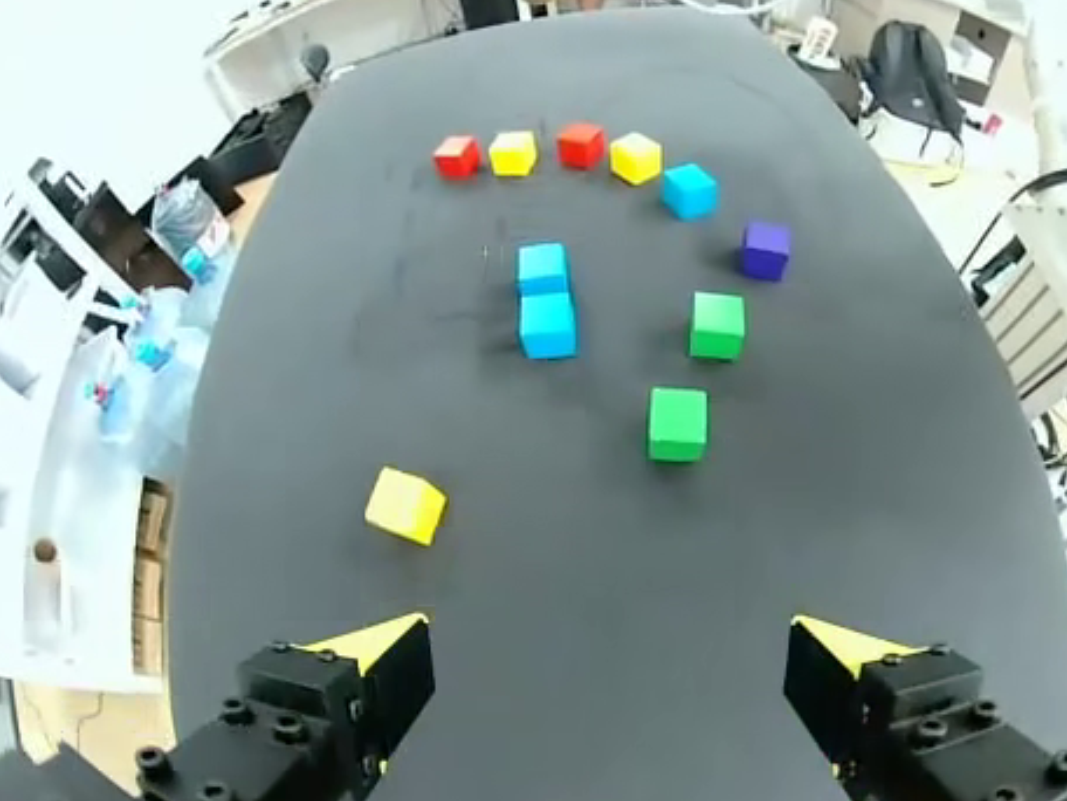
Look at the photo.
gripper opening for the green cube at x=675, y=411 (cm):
3.1
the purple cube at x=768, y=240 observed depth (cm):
30.8
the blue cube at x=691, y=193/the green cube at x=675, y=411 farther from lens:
blue cube
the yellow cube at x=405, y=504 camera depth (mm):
250
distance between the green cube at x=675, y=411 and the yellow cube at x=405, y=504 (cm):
15.5
